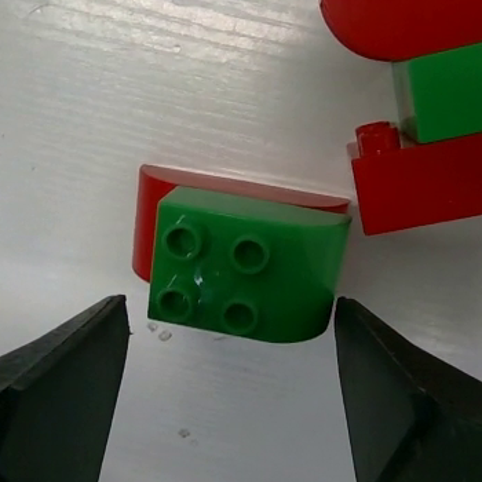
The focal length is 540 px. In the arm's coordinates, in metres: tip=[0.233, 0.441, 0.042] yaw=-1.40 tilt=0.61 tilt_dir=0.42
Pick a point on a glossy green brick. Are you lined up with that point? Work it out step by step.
Glossy green brick: at (240, 265)
Going straight down, the gripper lands at: (228, 311)
Gap right in the picture ≈ 0.007 m
Gap up in the picture ≈ 0.019 m
Picture right, in the arm's axes = (cos(yaw), sin(yaw)) = (cos(-1.40), sin(-1.40)) = (0.170, -0.985)
Picture up, in the arm's axes = (-sin(yaw), cos(yaw)) = (0.985, 0.170)
Move = gap right * picture right + gap up * picture up = 0.007 * (0.170, -0.985) + 0.019 * (0.985, 0.170) = (0.020, -0.004) m
Goal = tip + move = (0.233, 0.441) + (0.020, -0.004) = (0.253, 0.437) m
Length of the move = sqrt(0.020^2 + (-0.004)^2) = 0.02040 m
Lined up (within 0.02 m)? 0.02040 >= 0.02, so no
